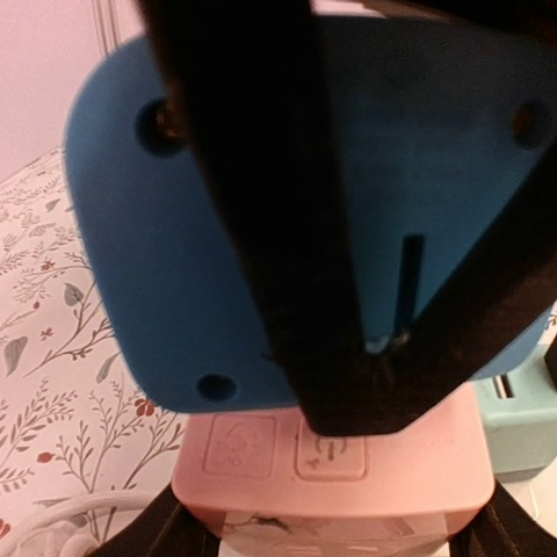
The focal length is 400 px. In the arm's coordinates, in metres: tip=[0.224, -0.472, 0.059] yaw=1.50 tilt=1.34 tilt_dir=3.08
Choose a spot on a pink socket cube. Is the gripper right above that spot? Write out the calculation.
Pink socket cube: pixel (335, 464)
Going straight down, the gripper lands at: (333, 477)
Gap right in the image: about 0.002 m
Gap up in the image: about -0.012 m (measured parallel to the ground, though from here the point appears above the landing spot)
Image right, in the arm's axes = (cos(yaw), sin(yaw)) = (cos(1.50), sin(1.50)) = (0.071, 0.997)
Image up, in the arm's axes = (-sin(yaw), cos(yaw)) = (-0.997, 0.071)
Move = gap right * image right + gap up * image up = 0.002 * (0.071, 0.997) + (-0.012) * (-0.997, 0.071) = (0.012, 0.001) m
Goal = tip + move = (0.224, -0.472) + (0.012, 0.001) = (0.236, -0.471) m
Distance to move = sqrt(0.012^2 + 0.001^2) = 0.012 m
Lined up (within 0.02 m)? 0.012 < 0.02, so yes
